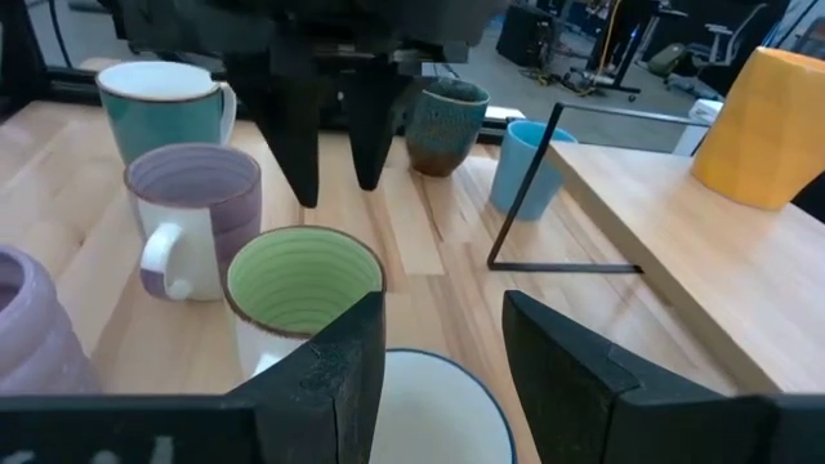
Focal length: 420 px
The object referred to as the dark mug is roughly 13.3 centimetres long.
A gripper closing on the dark mug needs an opening of about 8.4 centimetres.
